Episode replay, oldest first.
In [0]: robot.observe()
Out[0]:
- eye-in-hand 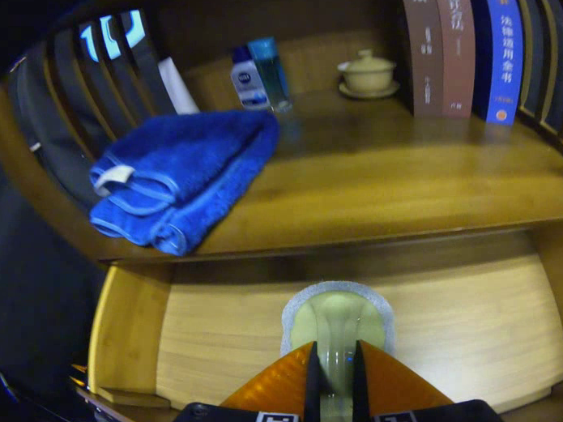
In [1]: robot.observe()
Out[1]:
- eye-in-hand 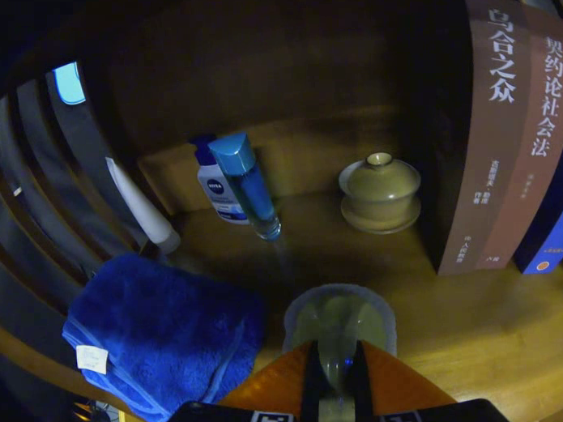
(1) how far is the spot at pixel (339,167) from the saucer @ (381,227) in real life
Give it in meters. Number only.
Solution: 0.111
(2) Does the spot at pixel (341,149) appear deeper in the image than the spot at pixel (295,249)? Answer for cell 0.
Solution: yes
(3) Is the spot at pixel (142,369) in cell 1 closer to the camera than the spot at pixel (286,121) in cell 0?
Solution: yes
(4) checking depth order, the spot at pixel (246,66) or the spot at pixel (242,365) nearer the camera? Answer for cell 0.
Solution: spot at pixel (242,365)
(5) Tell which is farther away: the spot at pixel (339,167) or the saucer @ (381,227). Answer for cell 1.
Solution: spot at pixel (339,167)
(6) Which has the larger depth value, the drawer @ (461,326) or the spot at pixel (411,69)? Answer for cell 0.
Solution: spot at pixel (411,69)
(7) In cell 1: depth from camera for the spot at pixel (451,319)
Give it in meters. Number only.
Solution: 0.163
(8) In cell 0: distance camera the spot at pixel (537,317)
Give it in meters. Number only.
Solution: 0.158
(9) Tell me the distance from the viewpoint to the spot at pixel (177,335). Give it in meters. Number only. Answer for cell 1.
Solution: 0.164
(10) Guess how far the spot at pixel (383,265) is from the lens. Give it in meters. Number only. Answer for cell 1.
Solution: 0.229
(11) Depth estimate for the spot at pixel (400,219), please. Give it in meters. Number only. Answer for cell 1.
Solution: 0.235
